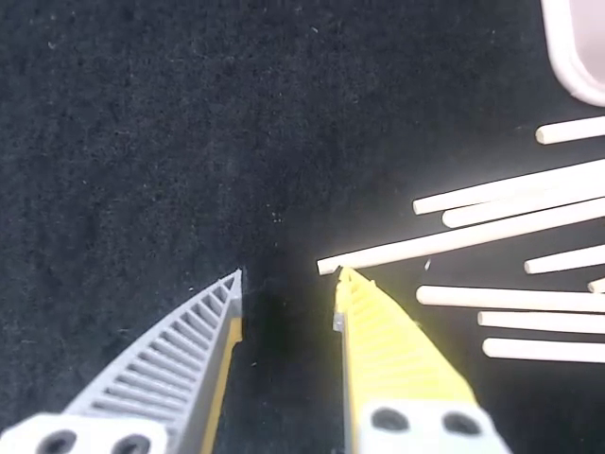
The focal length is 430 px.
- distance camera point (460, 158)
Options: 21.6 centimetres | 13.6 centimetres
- 13.6 centimetres
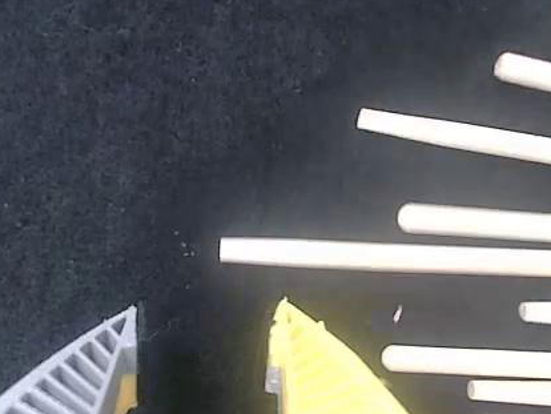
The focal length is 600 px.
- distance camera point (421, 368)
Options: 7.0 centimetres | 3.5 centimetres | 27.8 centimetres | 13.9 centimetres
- 13.9 centimetres
